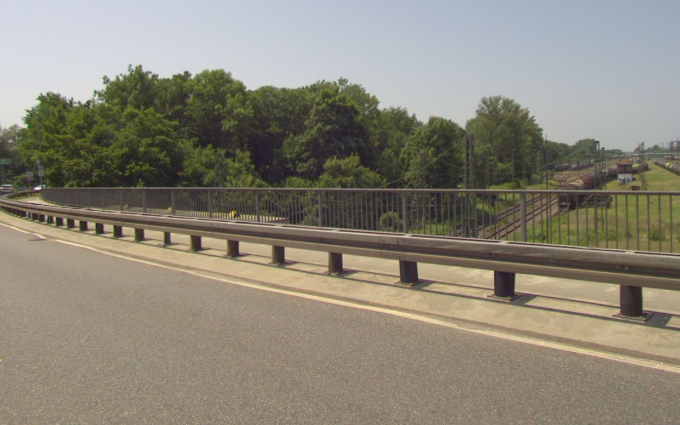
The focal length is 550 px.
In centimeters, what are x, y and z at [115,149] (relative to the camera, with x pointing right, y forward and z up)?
(-2217, 5269, 605)

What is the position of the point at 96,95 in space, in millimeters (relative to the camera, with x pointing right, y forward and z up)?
(-33760, 73380, 15754)

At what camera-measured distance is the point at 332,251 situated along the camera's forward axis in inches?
306

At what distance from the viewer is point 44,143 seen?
6019 cm

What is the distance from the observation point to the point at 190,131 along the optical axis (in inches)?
2867

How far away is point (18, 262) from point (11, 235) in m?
7.17

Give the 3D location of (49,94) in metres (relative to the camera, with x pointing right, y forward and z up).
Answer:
(-39.86, 72.39, 15.68)

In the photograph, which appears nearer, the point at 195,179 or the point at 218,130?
the point at 195,179

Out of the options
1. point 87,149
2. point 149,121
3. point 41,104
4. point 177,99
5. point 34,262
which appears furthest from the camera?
point 177,99

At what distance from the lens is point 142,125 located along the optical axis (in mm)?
59292

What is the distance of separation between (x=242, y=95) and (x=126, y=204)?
2344 inches

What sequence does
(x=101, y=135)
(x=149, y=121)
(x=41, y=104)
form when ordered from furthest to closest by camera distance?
(x=41, y=104)
(x=149, y=121)
(x=101, y=135)

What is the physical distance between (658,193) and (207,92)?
2854 inches

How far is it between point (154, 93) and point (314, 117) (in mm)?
22184

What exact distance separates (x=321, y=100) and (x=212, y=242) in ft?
226

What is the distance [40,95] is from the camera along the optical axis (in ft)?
234

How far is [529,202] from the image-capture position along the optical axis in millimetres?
9011

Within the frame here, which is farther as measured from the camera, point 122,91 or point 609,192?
point 122,91

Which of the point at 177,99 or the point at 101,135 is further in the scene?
the point at 177,99

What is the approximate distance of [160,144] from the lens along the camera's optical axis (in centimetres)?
5956

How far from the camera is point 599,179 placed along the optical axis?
65241mm

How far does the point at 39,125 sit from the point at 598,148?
65.1 metres

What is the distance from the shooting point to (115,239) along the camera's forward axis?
13660 millimetres
